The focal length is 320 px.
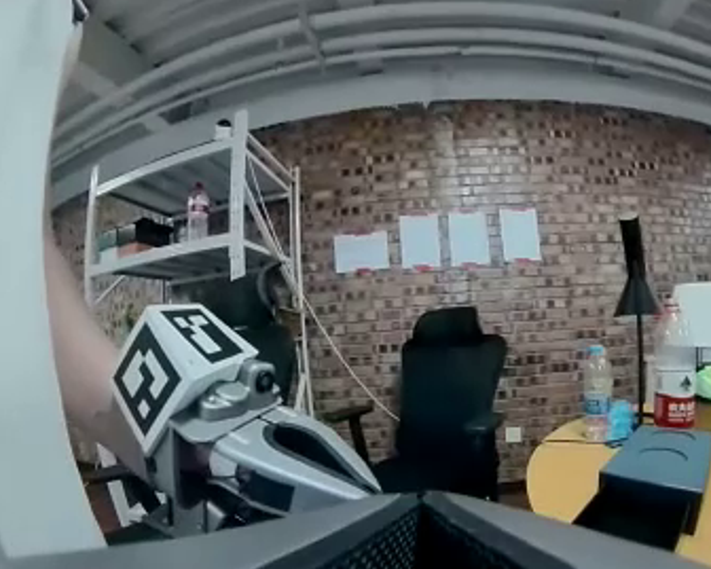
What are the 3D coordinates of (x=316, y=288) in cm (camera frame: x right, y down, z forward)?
(-21.9, 2.1, 181.4)

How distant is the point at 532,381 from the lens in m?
1.489

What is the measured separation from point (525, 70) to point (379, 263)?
58.86 inches

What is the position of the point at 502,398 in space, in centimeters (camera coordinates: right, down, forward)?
(78.7, 60.9, 152.1)

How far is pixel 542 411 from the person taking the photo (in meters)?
1.451

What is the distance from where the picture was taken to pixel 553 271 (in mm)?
1521

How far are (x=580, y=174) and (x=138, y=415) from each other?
6.788 ft

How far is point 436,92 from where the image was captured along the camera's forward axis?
5.794 ft

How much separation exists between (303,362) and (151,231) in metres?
1.016

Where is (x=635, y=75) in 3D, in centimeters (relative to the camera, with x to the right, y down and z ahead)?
(167.9, -145.4, 142.9)

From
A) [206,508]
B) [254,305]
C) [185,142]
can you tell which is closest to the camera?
[206,508]

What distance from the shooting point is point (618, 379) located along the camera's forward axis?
1.349m

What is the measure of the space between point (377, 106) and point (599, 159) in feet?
4.386

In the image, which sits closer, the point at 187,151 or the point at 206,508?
the point at 206,508

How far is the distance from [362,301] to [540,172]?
1.237 m

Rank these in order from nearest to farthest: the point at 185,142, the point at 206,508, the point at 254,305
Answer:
the point at 206,508 → the point at 254,305 → the point at 185,142

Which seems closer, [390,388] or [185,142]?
[390,388]

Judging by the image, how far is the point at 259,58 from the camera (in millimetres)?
1683

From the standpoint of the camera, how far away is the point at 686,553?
0.531 ft

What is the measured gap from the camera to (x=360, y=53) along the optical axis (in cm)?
164.4

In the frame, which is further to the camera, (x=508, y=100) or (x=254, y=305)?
(x=508, y=100)

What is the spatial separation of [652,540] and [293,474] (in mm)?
450

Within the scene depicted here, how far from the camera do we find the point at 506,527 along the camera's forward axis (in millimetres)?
65
